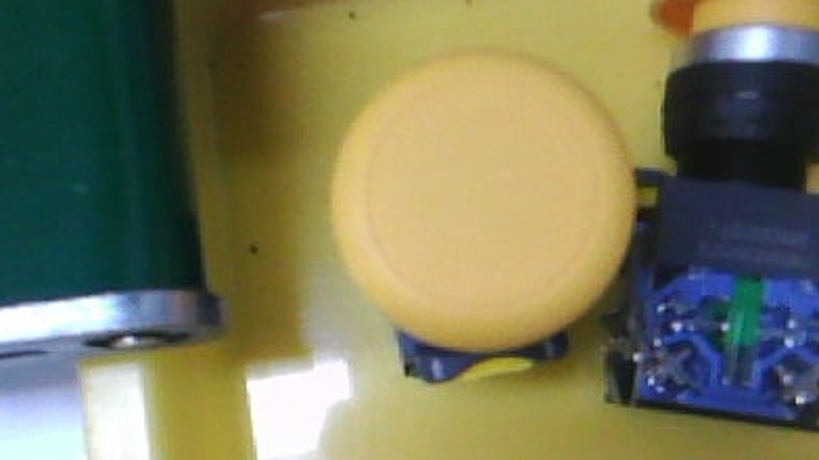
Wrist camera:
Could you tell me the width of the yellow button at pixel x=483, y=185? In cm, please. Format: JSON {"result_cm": 3.7}
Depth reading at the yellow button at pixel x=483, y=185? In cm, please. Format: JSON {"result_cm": 12.6}
